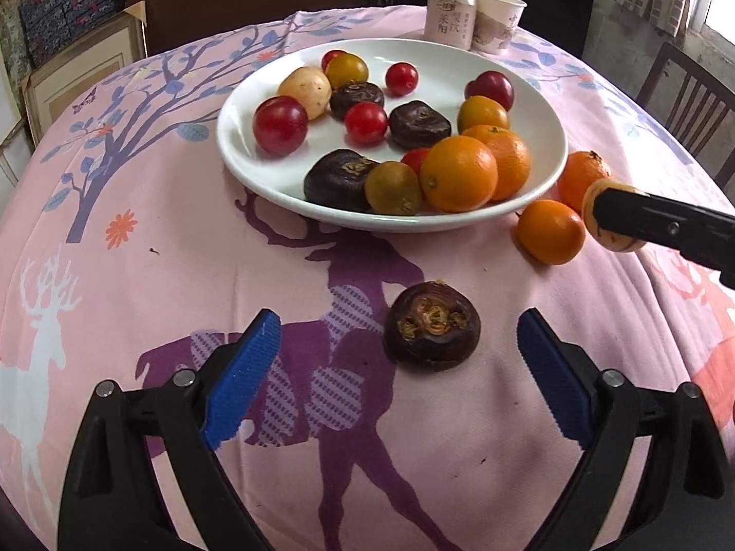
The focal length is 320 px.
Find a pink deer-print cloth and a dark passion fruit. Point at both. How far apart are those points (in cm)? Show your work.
Pink deer-print cloth: pixel (133, 257), depth ≈ 14.9 cm
Dark passion fruit: pixel (432, 324), depth ≈ 12.5 cm
Offset in the image plane ≈ 18.5 cm
Depth offset = 14.9 - 12.5 = 2.4 cm
Total distance = sqrt(offset in the image plane^2 + depth offset^2) = sqrt(18.5^2 + 2.4^2) = 18.7 cm
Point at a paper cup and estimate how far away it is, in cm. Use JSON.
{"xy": [498, 11], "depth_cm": 32.0}
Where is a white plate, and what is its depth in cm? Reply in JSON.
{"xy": [444, 67], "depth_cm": 29.0}
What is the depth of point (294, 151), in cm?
20.5
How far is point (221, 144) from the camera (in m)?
0.164
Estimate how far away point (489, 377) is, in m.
0.130
